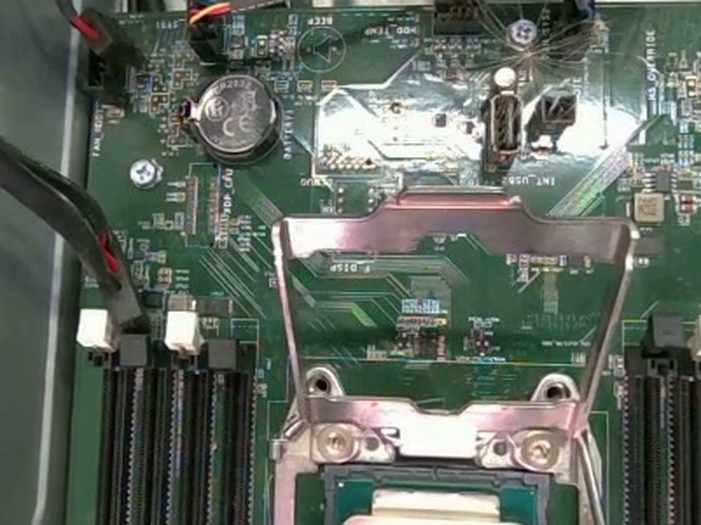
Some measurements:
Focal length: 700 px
Prompt: What's the range from the camera to the point at <511, 328>, in millimeters? Leave out the unit.
Response: 165

Prompt: I'd like the distance from the camera to the point at <369, 170>. Use millimeters. Leave out the unit.
Response: 172

Prompt: Which is further off, the cpu cover at <453, 210> or the point at <673, 375>?
Response: point at <673, 375>

Prompt: Depth reading at the point at <355, 350>, in millimeters? Leave out the unit.
Response: 167

Prompt: Depth estimate for the point at <186, 399>, please. Use millimeters. Leave out the unit.
Response: 165

